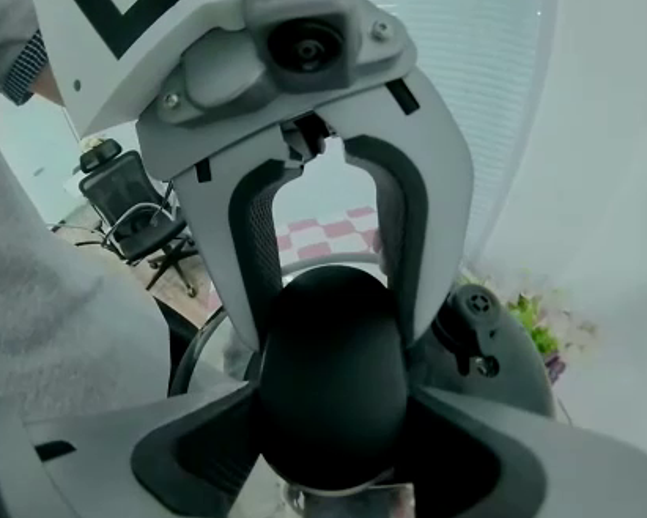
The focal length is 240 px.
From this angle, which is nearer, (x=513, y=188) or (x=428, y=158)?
(x=428, y=158)

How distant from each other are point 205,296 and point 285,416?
163.7 cm

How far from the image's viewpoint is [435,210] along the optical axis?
0.263 feet

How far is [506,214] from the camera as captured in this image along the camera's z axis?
22.25 inches

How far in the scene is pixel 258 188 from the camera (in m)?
0.089

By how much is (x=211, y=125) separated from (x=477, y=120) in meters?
0.656

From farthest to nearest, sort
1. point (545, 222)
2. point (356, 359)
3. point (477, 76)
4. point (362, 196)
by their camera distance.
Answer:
point (362, 196), point (545, 222), point (477, 76), point (356, 359)

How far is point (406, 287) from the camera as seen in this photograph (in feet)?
0.307

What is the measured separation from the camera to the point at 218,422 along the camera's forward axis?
68 millimetres

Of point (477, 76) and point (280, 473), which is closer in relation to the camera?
point (280, 473)

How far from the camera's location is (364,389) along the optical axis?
9.4 centimetres

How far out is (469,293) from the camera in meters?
0.112

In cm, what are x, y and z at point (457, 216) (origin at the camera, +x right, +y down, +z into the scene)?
(4.9, -1.6, 8.0)

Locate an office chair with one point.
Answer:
[126, 214]

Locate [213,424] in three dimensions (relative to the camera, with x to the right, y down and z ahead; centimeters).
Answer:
(-3.7, 5.4, 6.6)

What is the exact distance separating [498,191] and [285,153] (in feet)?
2.297

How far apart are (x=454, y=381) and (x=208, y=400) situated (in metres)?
0.120

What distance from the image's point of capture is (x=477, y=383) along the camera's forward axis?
10.6cm
